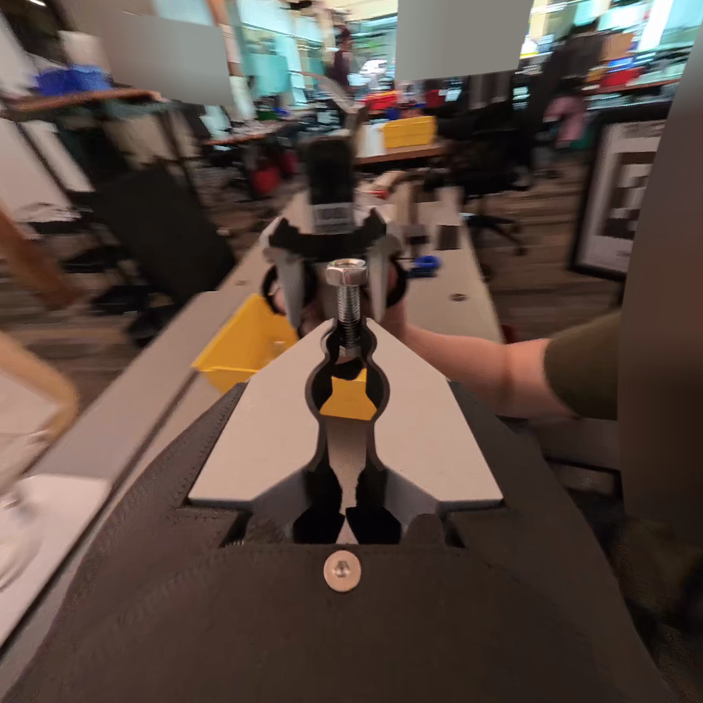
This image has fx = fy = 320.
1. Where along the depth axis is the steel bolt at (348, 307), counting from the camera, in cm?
Approximately 13.4 centimetres.
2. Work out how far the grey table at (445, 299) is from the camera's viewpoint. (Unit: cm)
I'd estimate 71.7 centimetres.
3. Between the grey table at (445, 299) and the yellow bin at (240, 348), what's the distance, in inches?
It comes to 17.8 inches.
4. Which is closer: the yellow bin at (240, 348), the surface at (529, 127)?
That's the yellow bin at (240, 348).
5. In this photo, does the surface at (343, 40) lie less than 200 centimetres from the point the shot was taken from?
no
